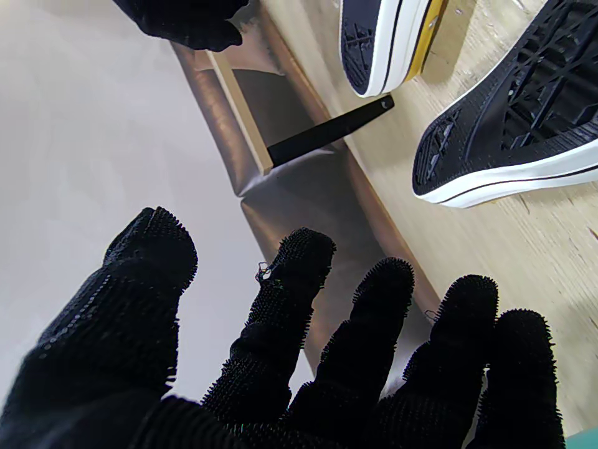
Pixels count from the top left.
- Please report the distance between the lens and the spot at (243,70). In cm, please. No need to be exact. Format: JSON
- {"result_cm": 70}
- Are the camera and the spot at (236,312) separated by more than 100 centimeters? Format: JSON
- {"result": false}
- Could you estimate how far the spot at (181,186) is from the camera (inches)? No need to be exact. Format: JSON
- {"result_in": 23}
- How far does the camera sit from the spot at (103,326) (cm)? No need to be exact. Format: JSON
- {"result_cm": 6}
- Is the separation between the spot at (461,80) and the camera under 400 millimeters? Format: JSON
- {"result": true}
